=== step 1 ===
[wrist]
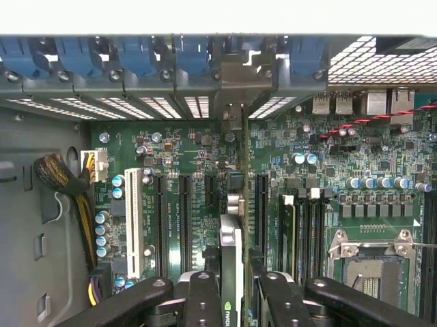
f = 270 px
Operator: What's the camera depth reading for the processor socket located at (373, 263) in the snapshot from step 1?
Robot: approx. 22.5 centimetres
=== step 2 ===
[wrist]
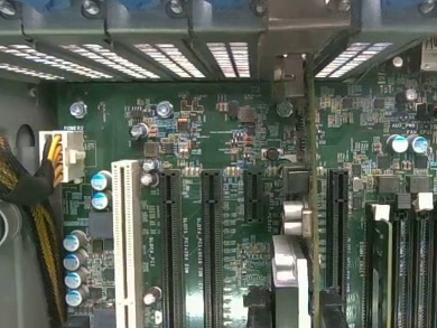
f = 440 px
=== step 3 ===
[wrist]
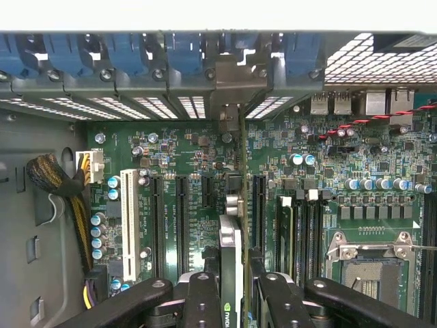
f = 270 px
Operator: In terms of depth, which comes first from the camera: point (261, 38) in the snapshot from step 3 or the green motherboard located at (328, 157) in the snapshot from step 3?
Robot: point (261, 38) in the snapshot from step 3
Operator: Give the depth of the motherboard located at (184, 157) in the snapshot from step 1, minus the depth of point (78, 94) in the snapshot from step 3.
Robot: 10.8 centimetres
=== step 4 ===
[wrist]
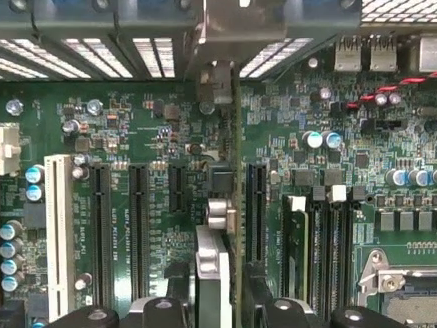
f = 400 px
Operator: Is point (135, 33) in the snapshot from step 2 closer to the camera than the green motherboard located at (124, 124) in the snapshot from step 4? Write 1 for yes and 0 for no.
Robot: 1
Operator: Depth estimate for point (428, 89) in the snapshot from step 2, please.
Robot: approx. 20.7 centimetres
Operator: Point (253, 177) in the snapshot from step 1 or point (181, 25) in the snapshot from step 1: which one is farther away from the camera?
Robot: point (253, 177) in the snapshot from step 1
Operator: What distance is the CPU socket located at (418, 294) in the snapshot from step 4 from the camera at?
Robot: approx. 22.4 centimetres
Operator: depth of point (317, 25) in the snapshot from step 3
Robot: approx. 6.4 centimetres
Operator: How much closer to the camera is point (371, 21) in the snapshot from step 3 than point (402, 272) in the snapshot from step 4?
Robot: 15.5 centimetres
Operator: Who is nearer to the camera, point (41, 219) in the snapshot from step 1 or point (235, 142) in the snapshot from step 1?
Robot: point (41, 219) in the snapshot from step 1
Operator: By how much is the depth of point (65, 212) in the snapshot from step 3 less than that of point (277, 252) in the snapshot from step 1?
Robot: 3.3 centimetres
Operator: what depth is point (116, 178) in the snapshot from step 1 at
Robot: approx. 21.1 centimetres
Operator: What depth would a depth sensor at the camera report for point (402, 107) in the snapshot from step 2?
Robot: approx. 20.9 centimetres
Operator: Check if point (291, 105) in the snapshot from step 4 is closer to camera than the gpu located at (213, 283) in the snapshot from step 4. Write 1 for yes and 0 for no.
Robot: 0
